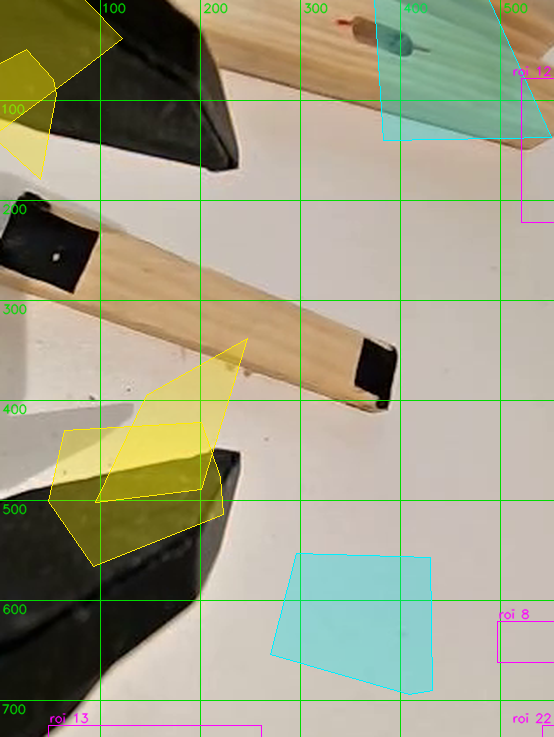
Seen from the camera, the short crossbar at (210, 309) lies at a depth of 0.163 metres.
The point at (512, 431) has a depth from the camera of 0.239 metres.
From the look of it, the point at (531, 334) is 0.252 metres from the camera.
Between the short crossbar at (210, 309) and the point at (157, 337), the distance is 0.018 metres.
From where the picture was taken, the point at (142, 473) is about 0.098 metres away.
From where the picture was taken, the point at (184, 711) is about 0.159 metres away.
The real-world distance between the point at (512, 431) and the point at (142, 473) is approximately 0.189 metres.
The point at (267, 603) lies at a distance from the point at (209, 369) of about 0.074 metres.
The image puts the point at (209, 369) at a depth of 0.170 metres.
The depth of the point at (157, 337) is 0.160 metres.
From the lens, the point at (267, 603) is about 0.175 metres away.
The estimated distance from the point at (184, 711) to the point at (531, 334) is 0.203 metres.
